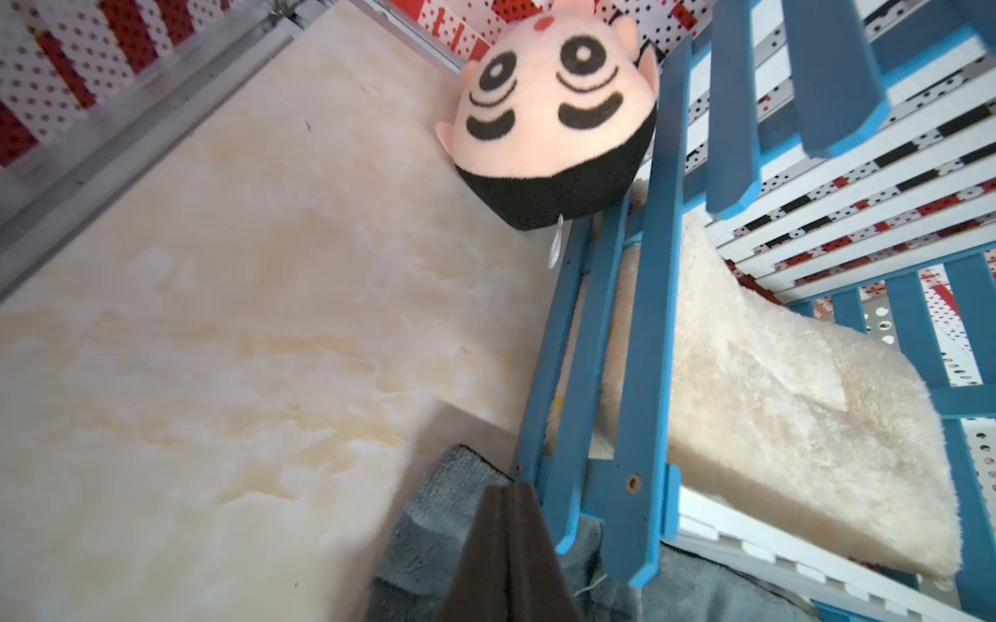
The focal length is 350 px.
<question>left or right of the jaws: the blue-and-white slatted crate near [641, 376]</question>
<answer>Right.</answer>
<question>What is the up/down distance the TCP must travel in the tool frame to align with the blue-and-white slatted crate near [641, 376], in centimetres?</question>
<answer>Target offset 0.2 cm up.</answer>
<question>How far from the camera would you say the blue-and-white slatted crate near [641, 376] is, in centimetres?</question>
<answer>The blue-and-white slatted crate near [641, 376] sits about 13.9 cm away.</answer>
